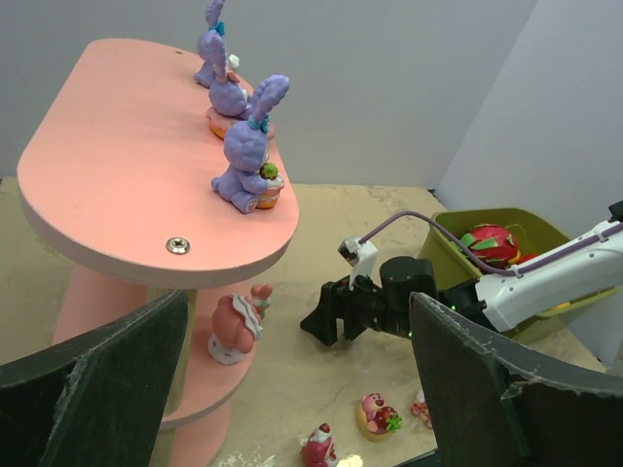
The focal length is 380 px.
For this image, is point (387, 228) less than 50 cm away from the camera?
No

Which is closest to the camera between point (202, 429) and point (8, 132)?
Point (202, 429)

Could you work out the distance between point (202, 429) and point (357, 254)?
30.7 cm

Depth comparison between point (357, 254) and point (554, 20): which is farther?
Point (554, 20)

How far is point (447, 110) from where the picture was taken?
107.7 cm

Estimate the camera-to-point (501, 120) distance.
106.2 cm

